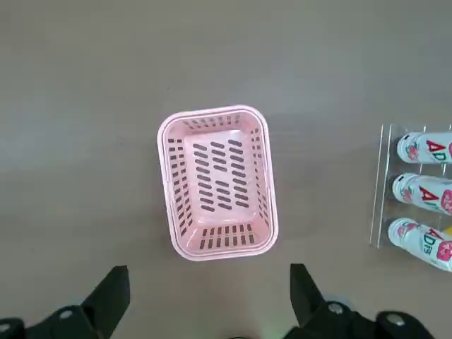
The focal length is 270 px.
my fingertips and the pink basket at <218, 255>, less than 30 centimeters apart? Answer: No.
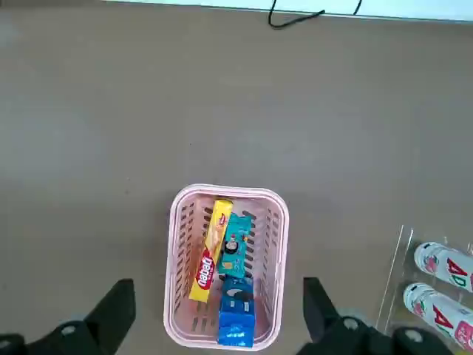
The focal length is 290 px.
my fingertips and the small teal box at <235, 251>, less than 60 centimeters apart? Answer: Yes.
